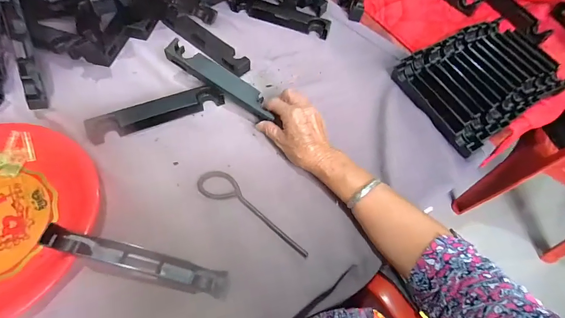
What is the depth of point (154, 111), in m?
0.461
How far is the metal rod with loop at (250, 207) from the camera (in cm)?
42.1
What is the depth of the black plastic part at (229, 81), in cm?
48.3
